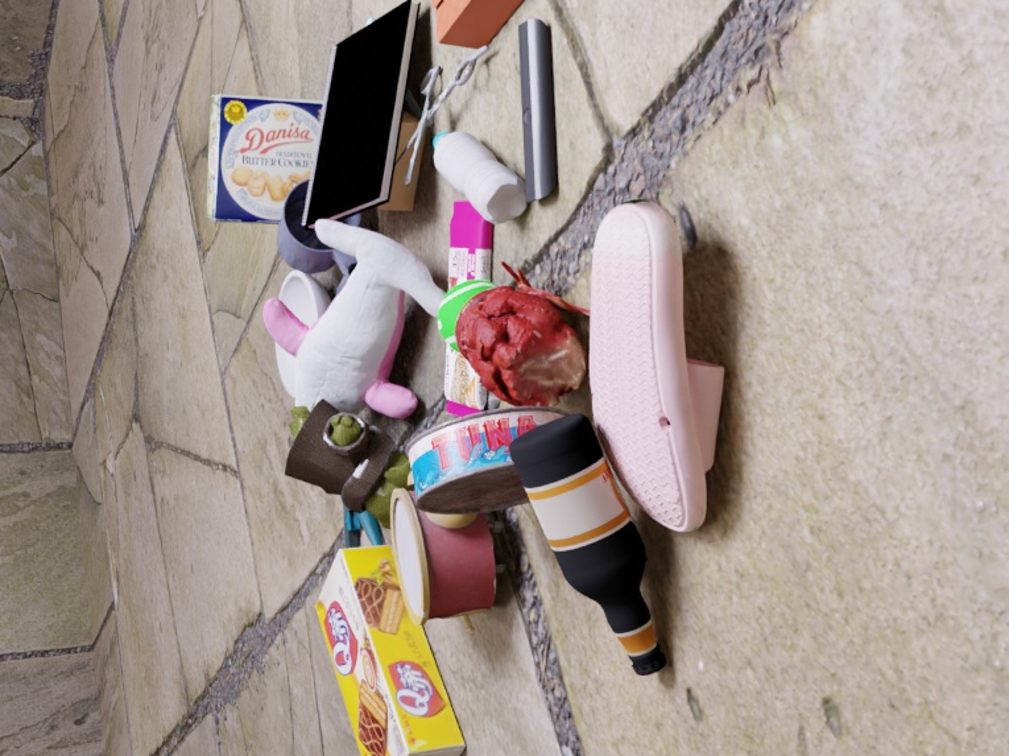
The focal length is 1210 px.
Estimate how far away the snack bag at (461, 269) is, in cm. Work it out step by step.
Edges: (469, 201), (462, 415)
Real span across the view ≈ 19.2 cm
Apparent span = √((469 − 462)² + (415 − 201)²) = 214 px
Depth = focal length × real span / apparent span = 1210 × 19.2 / 214 = 108.6 cm
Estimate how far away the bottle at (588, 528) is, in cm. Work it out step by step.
Edges: (542, 424), (651, 675)
Real span across the view ≈ 18.8 cm
Apparent span = √((651 − 542)² + (675 − 424)²) = 274 px
Depth = focal length × real span / apparent span = 1210 × 18.8 / 274 = 83.0 cm
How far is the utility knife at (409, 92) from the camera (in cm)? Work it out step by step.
Edges: (376, 17), (419, 117)
Real span across the view ≈ 11.0 cm
Apparent span = √((419 − 376)² + (117 − 17)²) = 109 px
Depth = focal length × real span / apparent span = 1210 × 11.0 / 109 = 122.1 cm
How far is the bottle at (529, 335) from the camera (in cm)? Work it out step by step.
Edges: (509, 266), (509, 404)
Real span across the view ≈ 10.7 cm
Apparent span = 404 − 266 = 138 px
Depth = focal length × real span / apparent span = 1210 × 10.7 / 138 = 93.8 cm
